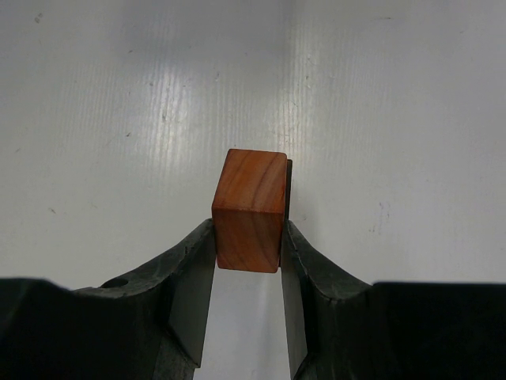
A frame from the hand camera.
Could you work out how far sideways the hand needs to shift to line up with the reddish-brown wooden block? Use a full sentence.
I need to move sideways to line up with the reddish-brown wooden block, and the move is 0.1 cm to the right.
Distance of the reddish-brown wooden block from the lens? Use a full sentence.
In this image, the depth of the reddish-brown wooden block is roughly 12.6 cm.
